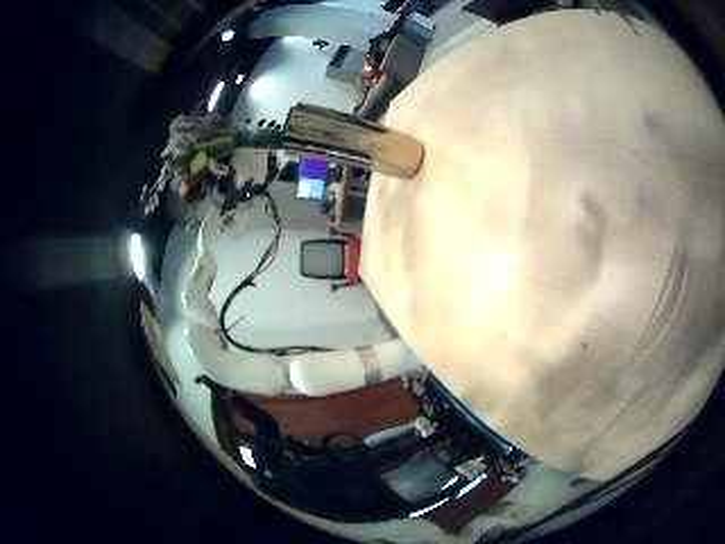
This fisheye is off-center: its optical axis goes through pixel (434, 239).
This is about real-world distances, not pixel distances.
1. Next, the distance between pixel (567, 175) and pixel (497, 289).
16.1 cm
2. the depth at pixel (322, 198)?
179.4 cm
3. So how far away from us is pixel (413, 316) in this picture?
35.2 cm
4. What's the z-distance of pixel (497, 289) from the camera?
21.0 cm
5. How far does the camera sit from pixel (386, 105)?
254.0 cm
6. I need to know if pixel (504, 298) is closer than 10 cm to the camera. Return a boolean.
false
